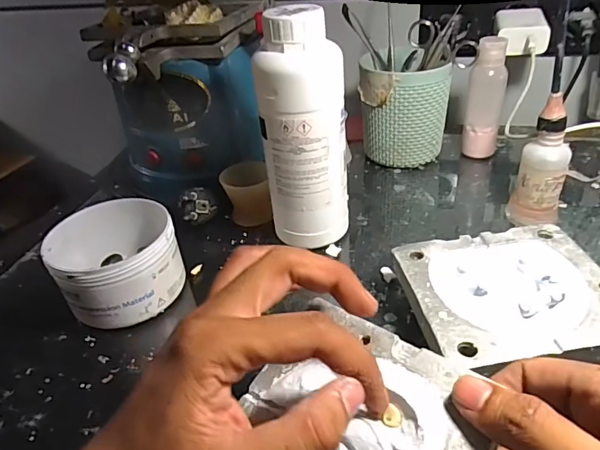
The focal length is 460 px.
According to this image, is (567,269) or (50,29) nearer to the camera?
(567,269)

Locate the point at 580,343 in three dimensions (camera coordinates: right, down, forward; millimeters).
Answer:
(158, 66, 254)

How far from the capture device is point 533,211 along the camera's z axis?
0.396m

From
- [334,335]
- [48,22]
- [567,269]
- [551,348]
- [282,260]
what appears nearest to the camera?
[334,335]

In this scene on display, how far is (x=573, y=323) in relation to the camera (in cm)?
26.6

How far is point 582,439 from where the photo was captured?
0.154 metres

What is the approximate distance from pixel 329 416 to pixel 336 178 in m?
0.239

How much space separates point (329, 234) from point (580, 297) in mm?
193

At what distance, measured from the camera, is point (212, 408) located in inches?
6.85

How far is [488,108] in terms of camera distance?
0.489 metres

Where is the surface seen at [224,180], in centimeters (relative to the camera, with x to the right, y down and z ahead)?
(-7.2, -4.3, 44.3)

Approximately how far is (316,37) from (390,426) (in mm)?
254

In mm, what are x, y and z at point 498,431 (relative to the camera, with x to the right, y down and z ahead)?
(76, 79, 174)

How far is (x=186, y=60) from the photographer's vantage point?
0.416 meters

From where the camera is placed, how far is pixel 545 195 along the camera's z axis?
38.7 cm

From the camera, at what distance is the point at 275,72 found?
32.5cm

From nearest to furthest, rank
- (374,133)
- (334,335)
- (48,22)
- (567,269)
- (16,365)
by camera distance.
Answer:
(334,335), (567,269), (16,365), (374,133), (48,22)

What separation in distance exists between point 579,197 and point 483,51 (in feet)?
0.569

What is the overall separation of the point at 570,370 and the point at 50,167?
0.951 m

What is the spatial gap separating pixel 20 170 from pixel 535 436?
88.1cm

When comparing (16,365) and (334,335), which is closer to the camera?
(334,335)

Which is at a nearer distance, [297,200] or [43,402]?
[43,402]

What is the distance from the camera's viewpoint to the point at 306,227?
389 mm
